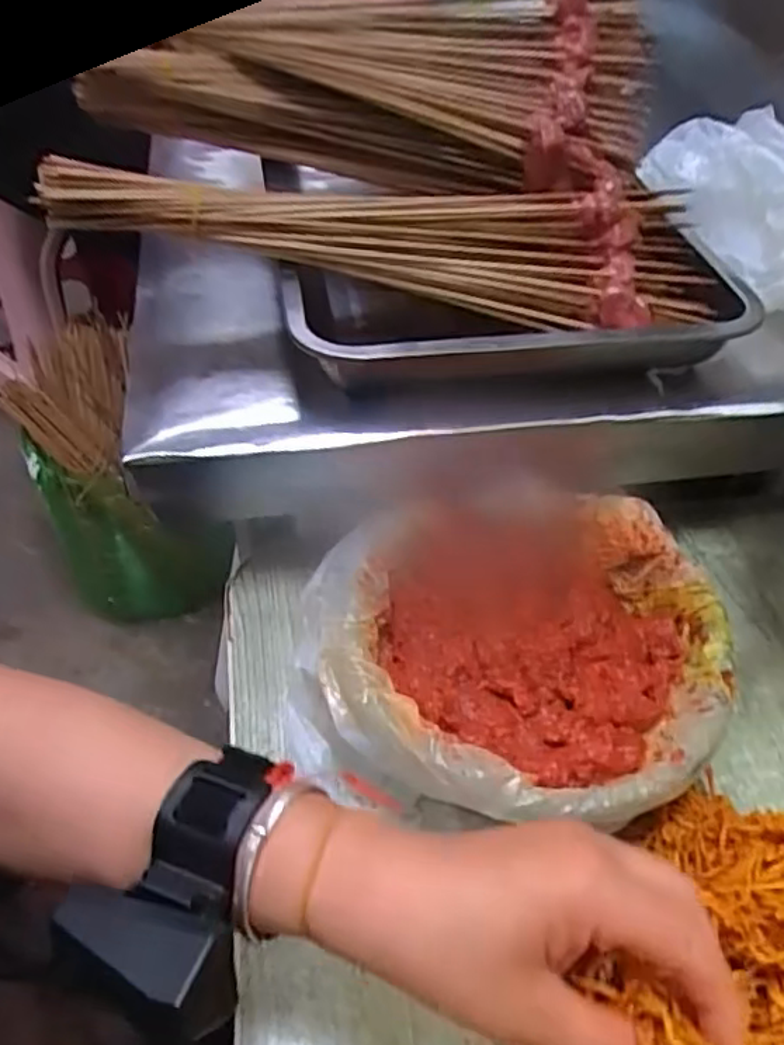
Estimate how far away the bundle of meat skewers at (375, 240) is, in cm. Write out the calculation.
Edge pixels: (50, 223), (683, 257)
True span ≈ 40.9 cm
Apparent span = sqrt((683 - 50)^2 + (257 - 223)^2) = 634 px
Focal length ≈ 780 px
Distance = focal length * true span / apparent span = 780 * 40.9 / 634 = 50.3 cm
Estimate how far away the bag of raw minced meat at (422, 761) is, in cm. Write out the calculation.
Edge pixels: (294, 664), (731, 664)
True span ≈ 25.5 cm
Apparent span = 731 - 294 = 437 px
Distance = focal length * true span / apparent span = 780 * 25.5 / 437 = 45.5 cm
